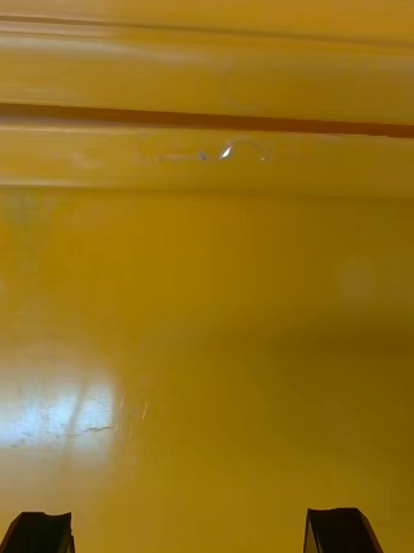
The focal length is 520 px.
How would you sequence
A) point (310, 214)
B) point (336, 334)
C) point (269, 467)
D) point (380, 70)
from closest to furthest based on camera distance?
point (380, 70), point (310, 214), point (336, 334), point (269, 467)

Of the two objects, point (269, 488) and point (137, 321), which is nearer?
point (137, 321)

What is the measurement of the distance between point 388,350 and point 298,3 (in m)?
0.14

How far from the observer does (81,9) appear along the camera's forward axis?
167 millimetres

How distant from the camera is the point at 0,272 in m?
0.20

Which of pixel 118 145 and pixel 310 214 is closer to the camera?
pixel 118 145

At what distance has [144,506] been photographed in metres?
0.25

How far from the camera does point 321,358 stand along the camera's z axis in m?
0.23

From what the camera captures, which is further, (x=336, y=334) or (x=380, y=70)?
(x=336, y=334)

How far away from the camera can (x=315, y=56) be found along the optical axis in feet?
0.38

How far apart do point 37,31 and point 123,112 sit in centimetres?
7.4

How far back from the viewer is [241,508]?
257mm

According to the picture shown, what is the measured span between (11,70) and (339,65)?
73 millimetres

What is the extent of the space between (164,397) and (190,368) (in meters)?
0.02

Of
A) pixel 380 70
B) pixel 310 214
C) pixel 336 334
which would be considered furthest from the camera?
pixel 336 334

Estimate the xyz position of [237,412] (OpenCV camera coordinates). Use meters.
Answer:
(0.014, 0.061, 0.234)

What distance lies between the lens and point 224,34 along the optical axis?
0.17m

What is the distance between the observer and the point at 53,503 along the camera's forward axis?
0.25 metres

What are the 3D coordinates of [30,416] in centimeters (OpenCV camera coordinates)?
(-7.9, 6.3, 22.9)

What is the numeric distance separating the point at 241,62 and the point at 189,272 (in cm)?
10.2

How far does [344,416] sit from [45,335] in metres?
0.14

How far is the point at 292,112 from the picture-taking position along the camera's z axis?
12.1cm

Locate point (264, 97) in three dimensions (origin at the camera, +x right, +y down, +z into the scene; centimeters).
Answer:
(1.3, -4.1, 11.9)
